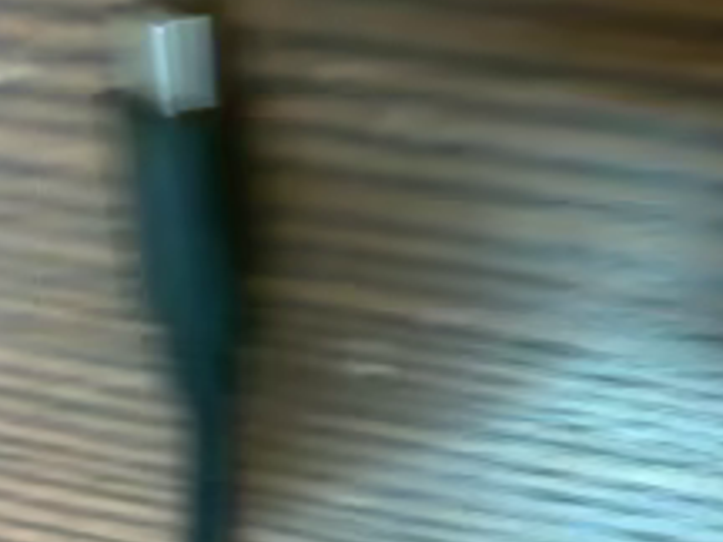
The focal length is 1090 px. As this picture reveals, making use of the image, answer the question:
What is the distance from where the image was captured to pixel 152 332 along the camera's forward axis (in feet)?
0.349

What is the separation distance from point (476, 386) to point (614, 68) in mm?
32

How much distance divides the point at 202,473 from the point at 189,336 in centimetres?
1.7

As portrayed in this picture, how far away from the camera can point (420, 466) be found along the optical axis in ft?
0.337

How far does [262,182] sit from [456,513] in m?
0.036

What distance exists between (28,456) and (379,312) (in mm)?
46

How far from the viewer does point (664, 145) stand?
0.079 meters

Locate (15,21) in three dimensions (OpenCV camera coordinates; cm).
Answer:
(-2.8, -2.1, 9.6)

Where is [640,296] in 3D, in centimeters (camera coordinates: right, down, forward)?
(2.3, 0.2, 8.6)

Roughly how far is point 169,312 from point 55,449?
0.025 meters

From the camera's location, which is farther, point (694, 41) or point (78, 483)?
point (78, 483)

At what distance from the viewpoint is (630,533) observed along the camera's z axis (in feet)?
0.320

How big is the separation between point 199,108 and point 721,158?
0.140ft

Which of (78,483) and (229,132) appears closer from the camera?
(229,132)

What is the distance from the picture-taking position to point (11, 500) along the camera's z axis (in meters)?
0.125

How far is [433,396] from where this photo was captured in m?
0.098

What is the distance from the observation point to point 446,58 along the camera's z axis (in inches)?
3.26

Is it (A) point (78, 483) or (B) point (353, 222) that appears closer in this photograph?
(B) point (353, 222)

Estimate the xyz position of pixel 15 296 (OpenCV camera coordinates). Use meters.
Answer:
(-0.032, 0.002, 0.111)

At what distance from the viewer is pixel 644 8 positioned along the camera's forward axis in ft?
0.247

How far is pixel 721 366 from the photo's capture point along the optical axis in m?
0.086
